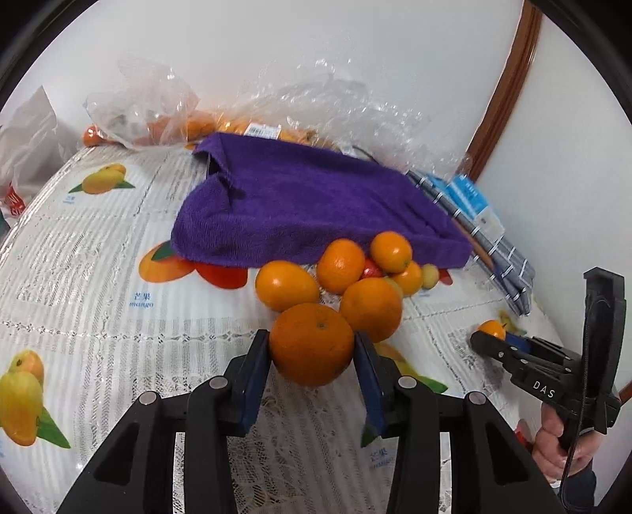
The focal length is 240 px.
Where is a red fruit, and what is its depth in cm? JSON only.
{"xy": [224, 277], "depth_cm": 16.2}
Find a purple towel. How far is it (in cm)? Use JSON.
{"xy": [273, 200], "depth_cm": 24.1}
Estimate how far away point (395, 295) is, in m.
0.151
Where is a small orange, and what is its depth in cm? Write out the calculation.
Location: (310, 338)
Endpoints: (269, 345), (353, 345)
Span in the image = 353 - 269 = 84 px
Physical span: about 3.8 cm
Depth = focal length * physical span / span in the image = 240 * 3.8 / 84 = 10.9 cm
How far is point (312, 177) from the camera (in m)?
0.324
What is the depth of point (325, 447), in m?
0.103
